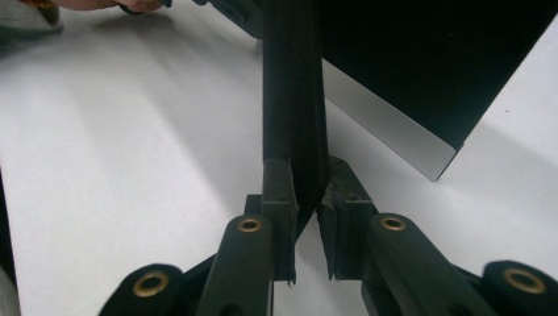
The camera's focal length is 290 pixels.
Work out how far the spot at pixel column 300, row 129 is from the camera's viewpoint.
I'd estimate 9.2 centimeters.
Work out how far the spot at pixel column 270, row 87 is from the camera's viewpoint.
I'd estimate 9.7 centimeters.
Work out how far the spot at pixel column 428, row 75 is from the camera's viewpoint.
I'd estimate 11.7 centimeters.
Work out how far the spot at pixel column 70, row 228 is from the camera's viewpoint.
I'd estimate 14.1 centimeters.
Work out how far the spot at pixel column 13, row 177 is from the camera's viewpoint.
I'd estimate 16.2 centimeters.
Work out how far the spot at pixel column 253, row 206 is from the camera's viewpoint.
I'd estimate 8.5 centimeters.
